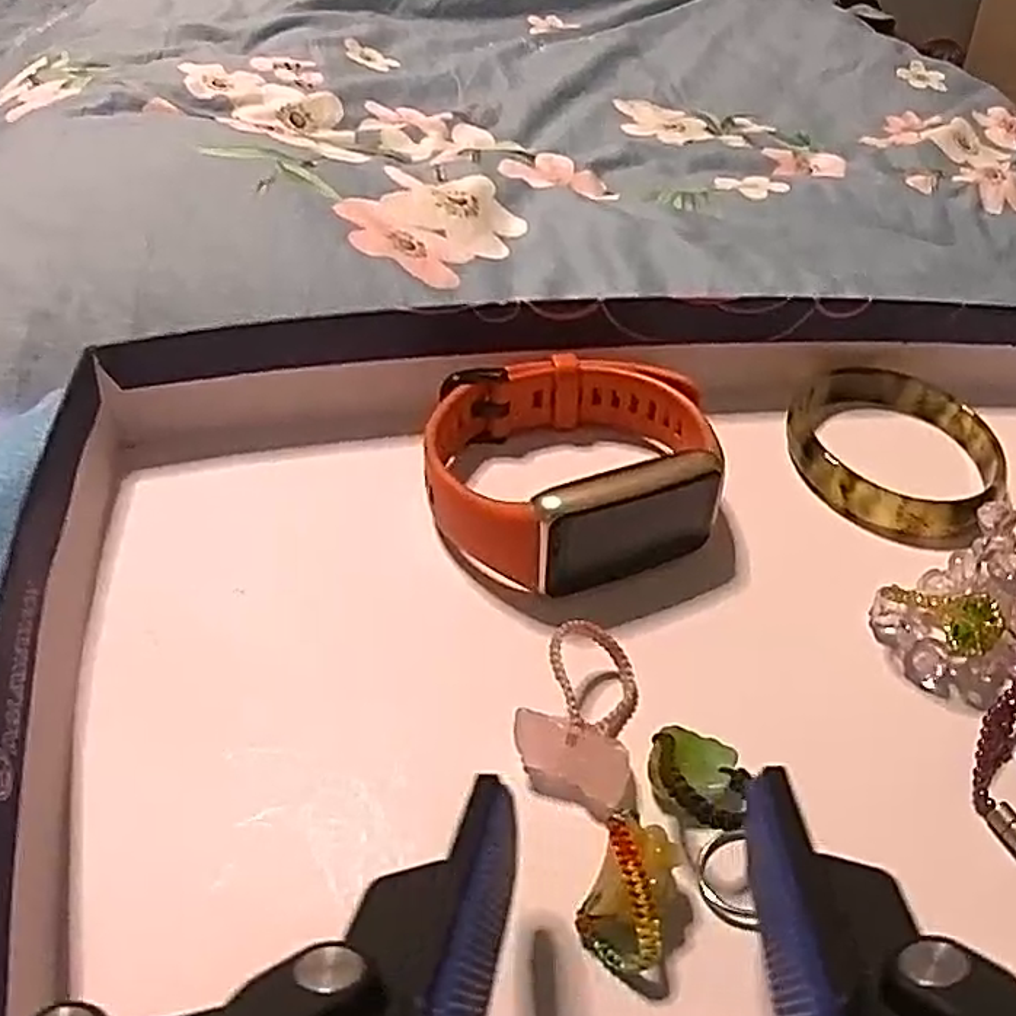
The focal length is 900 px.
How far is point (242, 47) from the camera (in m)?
0.626
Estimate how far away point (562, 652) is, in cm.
17.7
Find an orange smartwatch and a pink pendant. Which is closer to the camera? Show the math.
Orange smartwatch: pixel (598, 529), depth ≈ 17.6 cm
Pink pendant: pixel (582, 764), depth ≈ 15.1 cm
Compare the depths: 15.1 < 17.6
Closer: pink pendant
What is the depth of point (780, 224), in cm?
57.1
